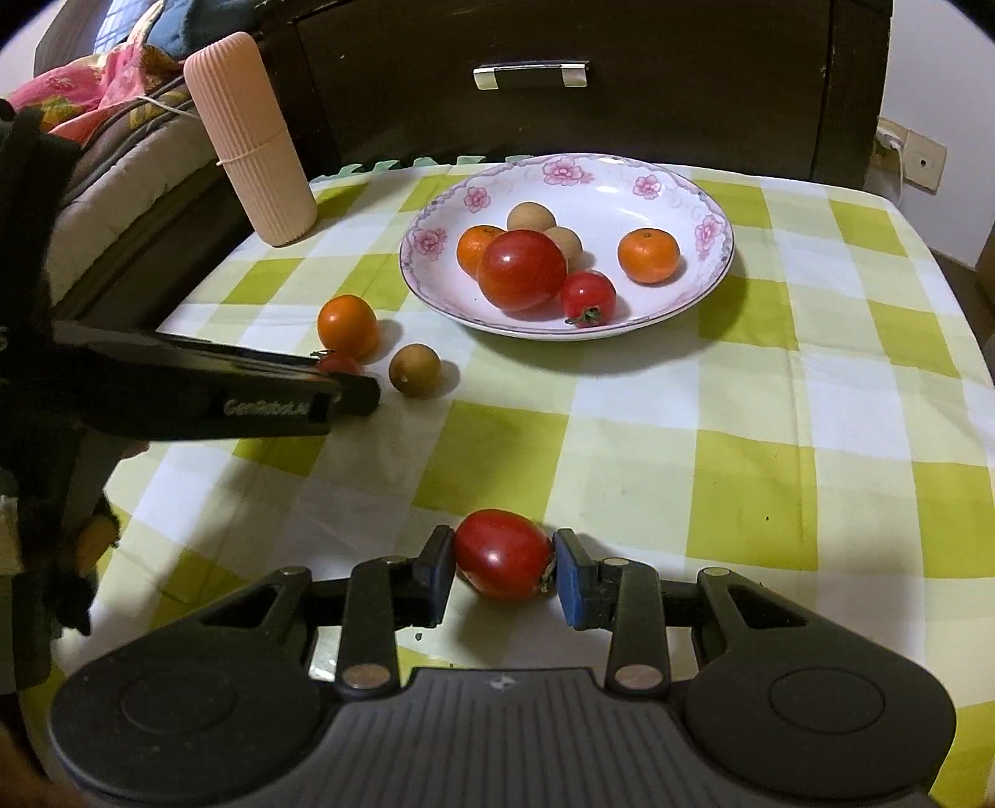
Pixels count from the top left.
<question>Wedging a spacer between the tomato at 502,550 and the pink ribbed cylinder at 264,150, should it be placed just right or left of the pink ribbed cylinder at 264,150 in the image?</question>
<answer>right</answer>
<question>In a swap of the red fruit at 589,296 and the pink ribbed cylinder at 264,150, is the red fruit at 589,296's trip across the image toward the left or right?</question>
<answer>left</answer>
